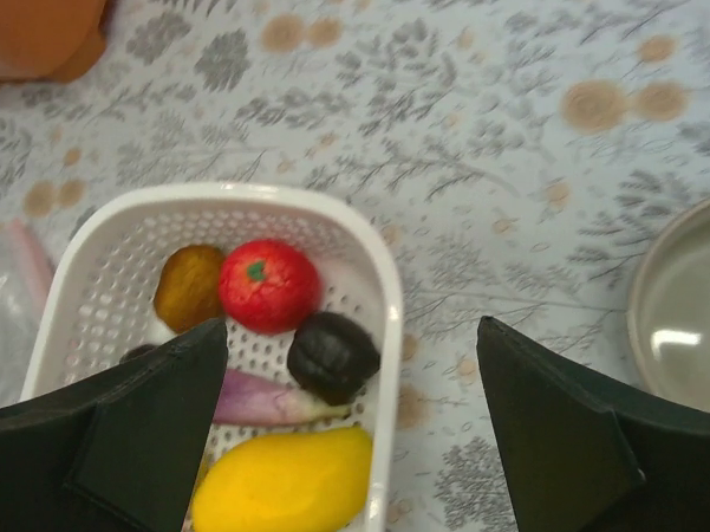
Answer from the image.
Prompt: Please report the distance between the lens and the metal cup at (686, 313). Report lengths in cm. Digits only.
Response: 26.6

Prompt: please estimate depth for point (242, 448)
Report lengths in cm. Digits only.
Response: 28.5

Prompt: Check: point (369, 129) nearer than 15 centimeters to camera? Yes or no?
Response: No.

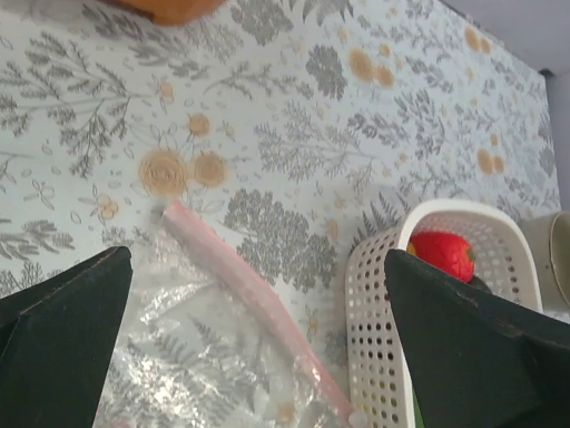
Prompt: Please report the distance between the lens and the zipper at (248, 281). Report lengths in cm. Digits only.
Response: 36.4

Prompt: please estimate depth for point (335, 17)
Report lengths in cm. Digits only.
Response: 49.6

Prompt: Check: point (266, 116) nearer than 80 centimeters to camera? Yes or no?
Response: Yes.

